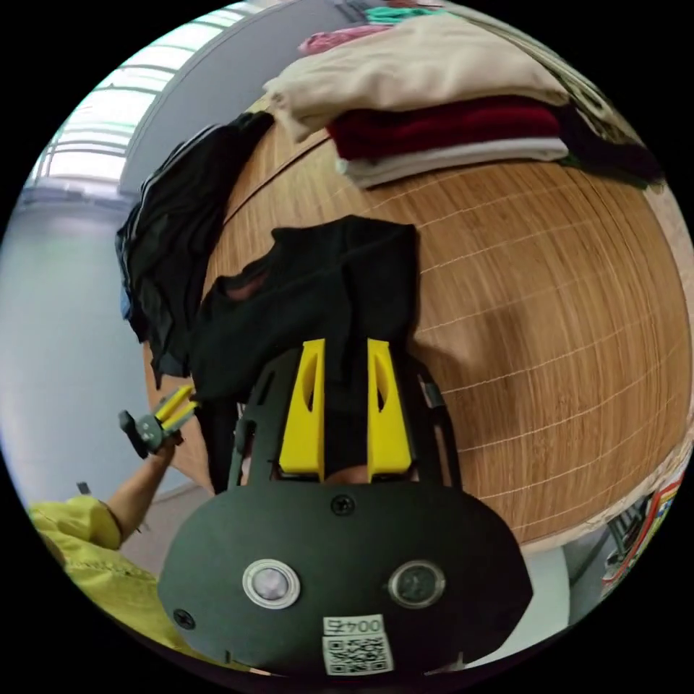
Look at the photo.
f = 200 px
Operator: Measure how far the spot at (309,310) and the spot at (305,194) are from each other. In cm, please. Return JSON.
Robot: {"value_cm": 21}
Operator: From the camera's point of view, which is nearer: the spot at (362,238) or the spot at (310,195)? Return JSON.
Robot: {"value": "spot at (362,238)"}
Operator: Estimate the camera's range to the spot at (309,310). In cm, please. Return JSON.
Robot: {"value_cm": 24}
